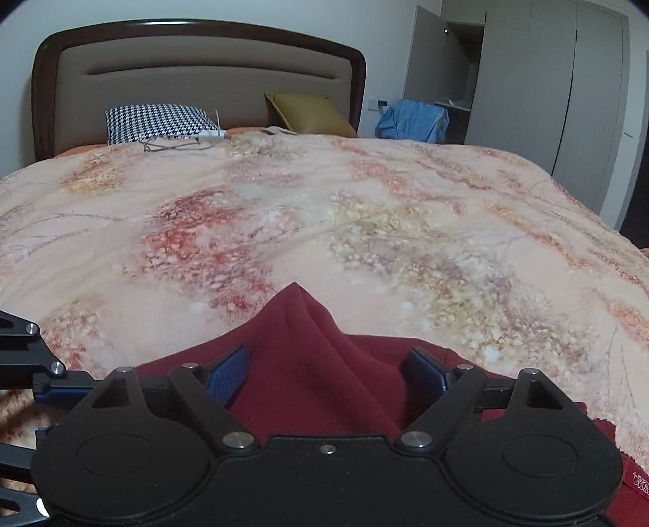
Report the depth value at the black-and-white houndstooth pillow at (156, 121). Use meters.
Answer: 0.794m, roughly.
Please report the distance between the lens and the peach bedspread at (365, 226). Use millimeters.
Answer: 315mm or so.
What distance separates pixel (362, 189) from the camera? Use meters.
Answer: Estimated at 0.436m.
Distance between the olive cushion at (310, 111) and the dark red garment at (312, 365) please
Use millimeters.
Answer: The distance is about 1435mm.
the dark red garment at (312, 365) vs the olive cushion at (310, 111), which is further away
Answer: That's the olive cushion.
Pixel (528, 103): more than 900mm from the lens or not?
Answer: Yes.
